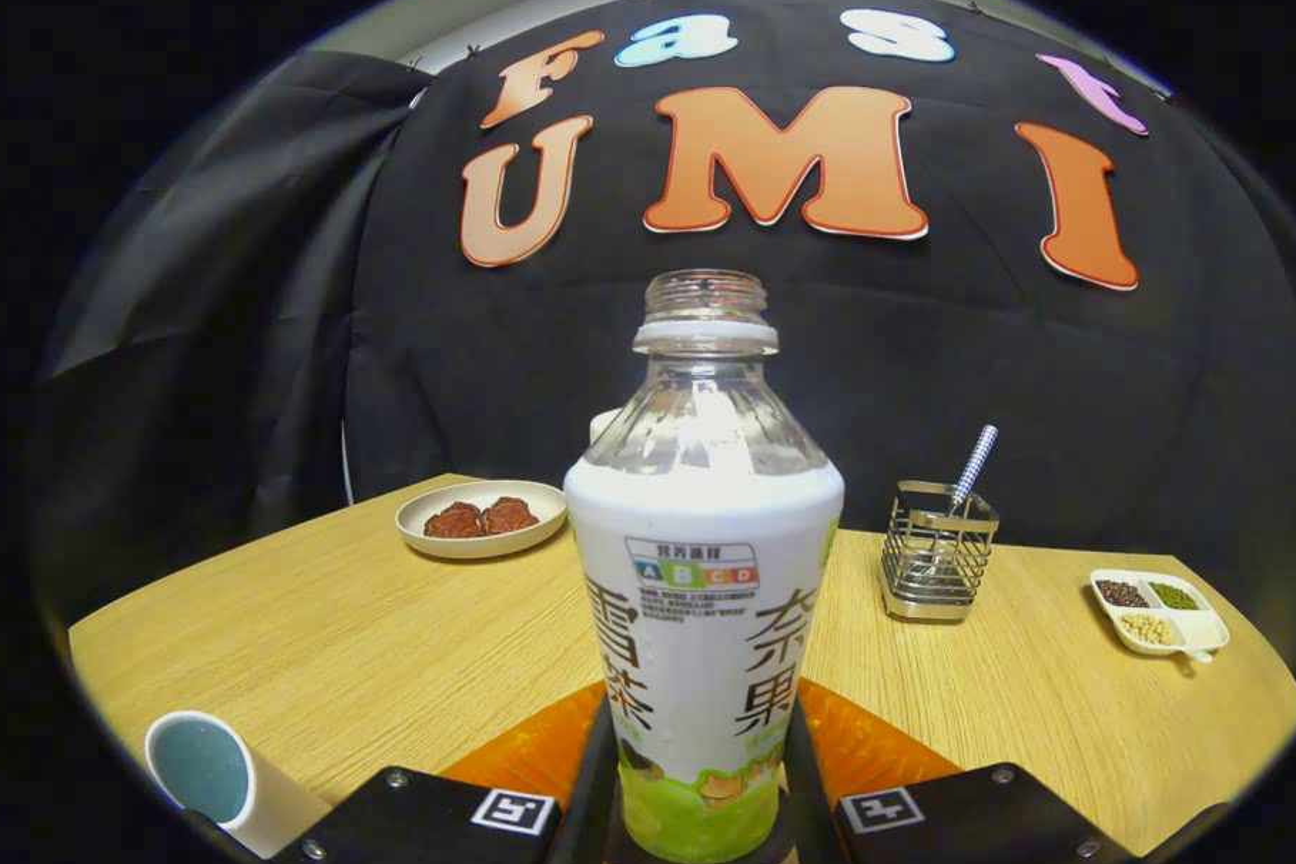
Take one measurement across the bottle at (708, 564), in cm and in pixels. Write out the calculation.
Real size ≈ 4.8 cm
Opposite edges: (586, 587), (829, 543)
Apparent size = √((829 - 586)² + (587 - 543)²) = 247 px
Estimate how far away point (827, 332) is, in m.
0.462
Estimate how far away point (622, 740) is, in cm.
10.8
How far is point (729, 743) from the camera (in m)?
0.094
